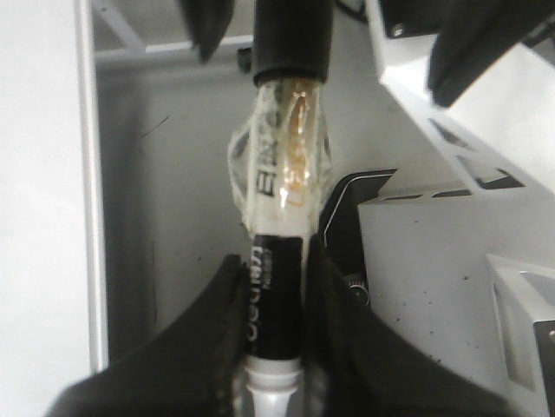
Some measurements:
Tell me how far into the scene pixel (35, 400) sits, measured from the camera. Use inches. Close to 13.2 in.
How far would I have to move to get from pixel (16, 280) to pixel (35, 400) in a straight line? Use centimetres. Approximately 9.6 cm.
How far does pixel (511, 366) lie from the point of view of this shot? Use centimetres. Looks like 45.9 cm.
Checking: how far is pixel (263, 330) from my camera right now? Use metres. It's roughly 0.105 m from the lens.
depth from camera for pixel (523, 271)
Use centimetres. 42.2 cm, roughly.
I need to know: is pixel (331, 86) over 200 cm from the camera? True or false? False.
